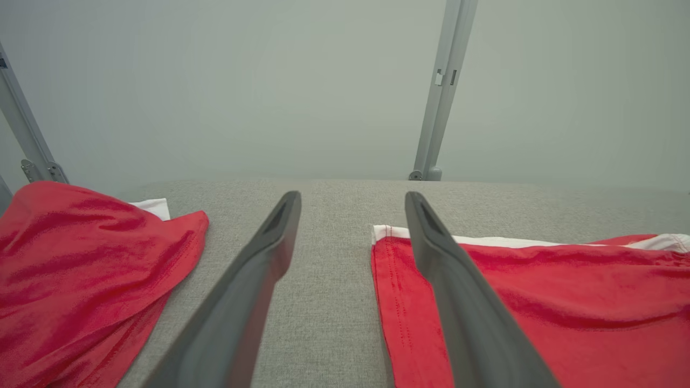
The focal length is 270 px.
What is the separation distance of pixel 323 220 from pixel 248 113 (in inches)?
16.97

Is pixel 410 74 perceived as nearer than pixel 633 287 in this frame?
No

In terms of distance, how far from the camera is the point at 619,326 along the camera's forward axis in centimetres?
18.6

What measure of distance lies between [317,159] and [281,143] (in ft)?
0.329

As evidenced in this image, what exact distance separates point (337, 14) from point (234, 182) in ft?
1.325

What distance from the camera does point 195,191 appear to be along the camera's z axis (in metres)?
0.358

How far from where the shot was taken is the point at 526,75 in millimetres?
619

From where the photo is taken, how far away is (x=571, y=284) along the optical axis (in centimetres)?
21.7

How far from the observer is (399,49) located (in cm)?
57.0

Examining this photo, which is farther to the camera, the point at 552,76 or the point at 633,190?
the point at 552,76

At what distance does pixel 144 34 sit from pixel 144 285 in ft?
1.875

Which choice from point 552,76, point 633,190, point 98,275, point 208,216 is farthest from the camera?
point 552,76

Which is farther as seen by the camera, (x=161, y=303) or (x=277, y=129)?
(x=277, y=129)

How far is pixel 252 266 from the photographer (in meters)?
0.070

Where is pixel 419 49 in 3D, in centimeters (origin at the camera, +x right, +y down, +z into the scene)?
(16.5, -30.0, 57.3)

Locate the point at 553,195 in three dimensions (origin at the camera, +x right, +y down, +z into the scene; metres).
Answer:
(0.326, 0.016, 0.402)

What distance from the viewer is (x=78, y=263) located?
7.27 inches

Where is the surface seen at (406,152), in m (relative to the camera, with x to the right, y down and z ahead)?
(0.163, -0.089, 0.693)

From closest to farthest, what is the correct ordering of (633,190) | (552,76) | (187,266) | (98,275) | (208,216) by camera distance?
(98,275) < (187,266) < (208,216) < (633,190) < (552,76)

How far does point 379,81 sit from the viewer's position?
601 mm

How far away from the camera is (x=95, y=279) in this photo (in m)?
0.186

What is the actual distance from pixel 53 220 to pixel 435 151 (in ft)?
2.324

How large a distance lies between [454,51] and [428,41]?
0.069 meters
